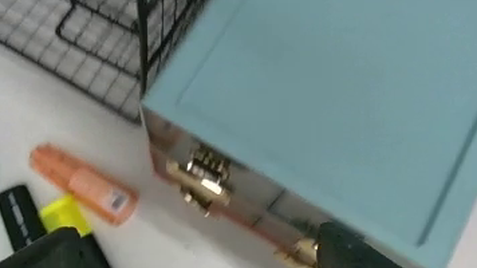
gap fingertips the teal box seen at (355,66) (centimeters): 15.7
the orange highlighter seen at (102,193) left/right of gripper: left
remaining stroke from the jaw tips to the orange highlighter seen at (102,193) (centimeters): 14.6
